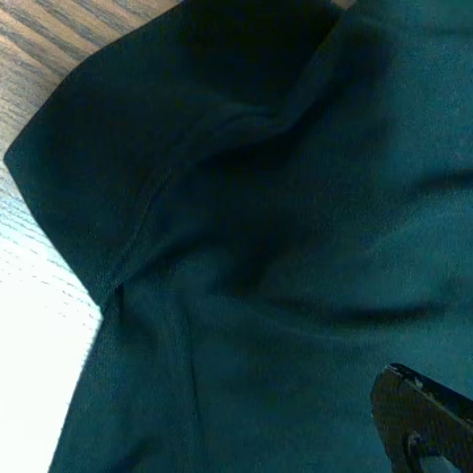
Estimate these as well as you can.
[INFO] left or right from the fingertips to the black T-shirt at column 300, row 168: right
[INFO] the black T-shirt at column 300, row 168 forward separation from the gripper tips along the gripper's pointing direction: 125 millimeters
